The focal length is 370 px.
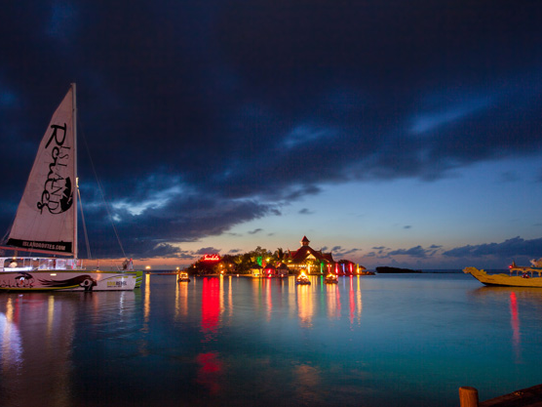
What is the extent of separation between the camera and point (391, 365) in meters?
15.2

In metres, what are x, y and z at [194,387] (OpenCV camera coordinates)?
(-2.39, 5.75, 11.53)

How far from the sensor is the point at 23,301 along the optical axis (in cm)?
3644

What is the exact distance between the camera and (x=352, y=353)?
17259mm

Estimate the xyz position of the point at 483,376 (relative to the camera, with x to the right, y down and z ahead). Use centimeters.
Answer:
(805, 653, 1419)

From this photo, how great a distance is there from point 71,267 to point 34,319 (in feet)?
67.9

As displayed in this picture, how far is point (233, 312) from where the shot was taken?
106 feet

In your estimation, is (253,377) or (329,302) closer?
(253,377)

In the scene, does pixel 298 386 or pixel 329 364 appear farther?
pixel 329 364

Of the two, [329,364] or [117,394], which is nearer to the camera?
[117,394]

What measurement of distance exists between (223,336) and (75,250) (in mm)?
27942

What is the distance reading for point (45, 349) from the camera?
16279mm

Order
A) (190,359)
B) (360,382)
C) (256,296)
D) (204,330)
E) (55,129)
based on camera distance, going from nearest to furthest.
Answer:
(360,382)
(190,359)
(204,330)
(55,129)
(256,296)

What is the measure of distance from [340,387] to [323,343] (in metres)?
7.69

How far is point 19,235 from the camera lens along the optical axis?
39.8 metres

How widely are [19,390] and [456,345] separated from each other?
19896 millimetres

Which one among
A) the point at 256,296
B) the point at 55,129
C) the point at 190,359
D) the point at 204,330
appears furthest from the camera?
the point at 256,296

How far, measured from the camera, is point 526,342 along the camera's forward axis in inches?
851

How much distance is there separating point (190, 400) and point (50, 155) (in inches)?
1561

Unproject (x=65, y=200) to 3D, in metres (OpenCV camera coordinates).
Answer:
(-23.11, -0.31, 41.35)

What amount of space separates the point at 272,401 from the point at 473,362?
10.7m

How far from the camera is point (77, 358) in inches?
586

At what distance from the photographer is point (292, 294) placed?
5816 centimetres
